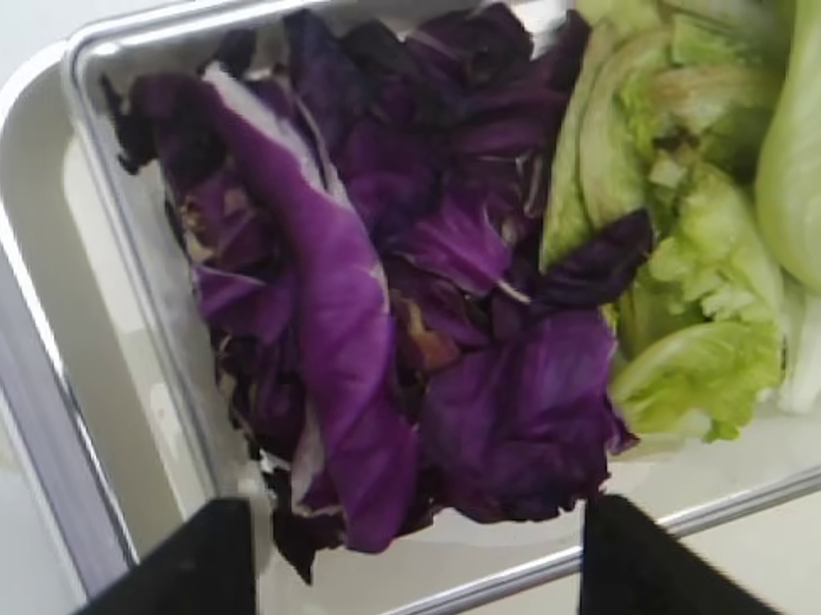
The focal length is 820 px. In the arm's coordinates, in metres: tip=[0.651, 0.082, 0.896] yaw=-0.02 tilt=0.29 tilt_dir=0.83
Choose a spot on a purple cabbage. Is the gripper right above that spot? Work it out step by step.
Purple cabbage: pixel (378, 339)
Where the gripper would land: (359, 449)
Gap right in the image ≈ 0.004 m
Gap up in the image ≈ 0.025 m
Image right, in the arm's axes = (cos(yaw), sin(yaw)) = (cos(-0.02), sin(-0.02)) = (1.000, -0.020)
Image up, in the arm's axes = (-sin(yaw), cos(yaw)) = (0.020, 1.000)
Move = gap right × image right + gap up × image up = 0.004 × (1.000, -0.020) + 0.025 × (0.020, 1.000) = (0.005, 0.025) m
New position = tip + move = (0.651, 0.082) + (0.005, 0.025) = (0.656, 0.107) m
Distance to move = √(0.005² + 0.025²) = 0.025 m
Lined up (within 0.02 m)? 0.025 ≥ 0.02, so no
